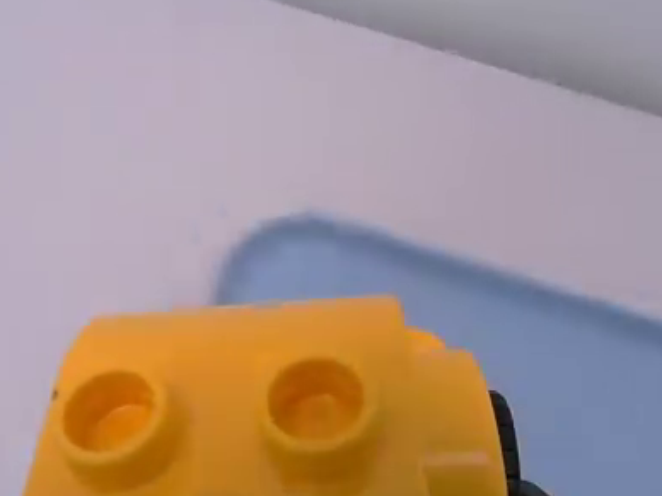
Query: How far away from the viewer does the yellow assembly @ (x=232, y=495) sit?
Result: Somewhere near 2.6 inches.
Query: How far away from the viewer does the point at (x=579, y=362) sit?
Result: Somewhere near 10.1 inches.
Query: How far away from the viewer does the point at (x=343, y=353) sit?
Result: Somewhere near 2.8 inches.
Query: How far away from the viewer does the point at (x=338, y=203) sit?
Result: Somewhere near 10.9 inches.
